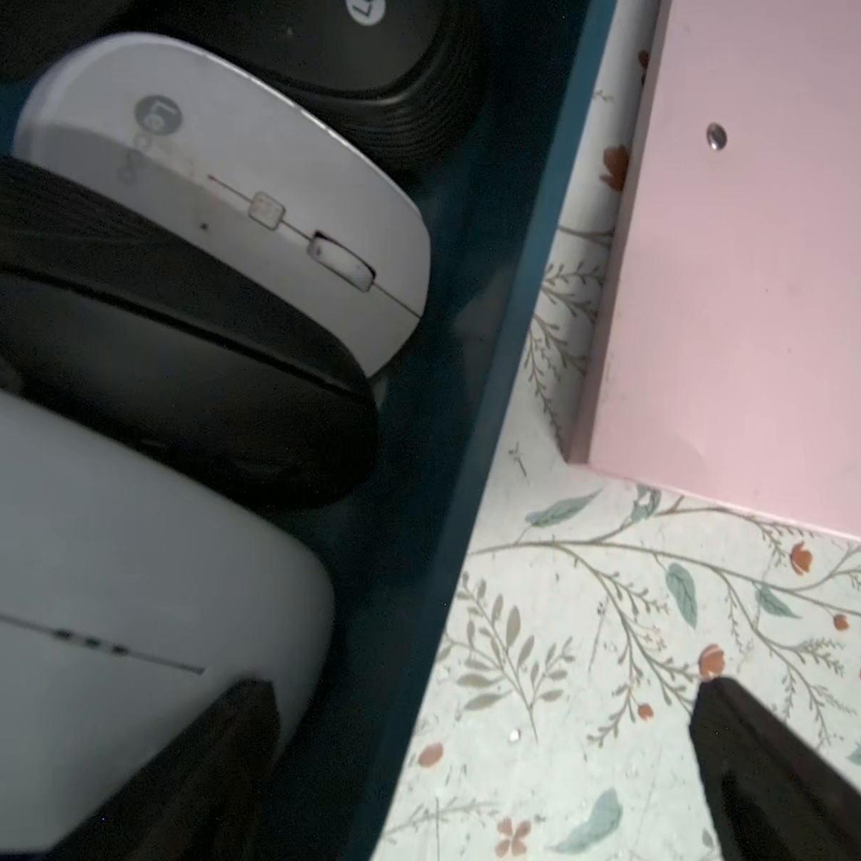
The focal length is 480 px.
fingertips → the white mouse seen at (14,597) = 77 millimetres
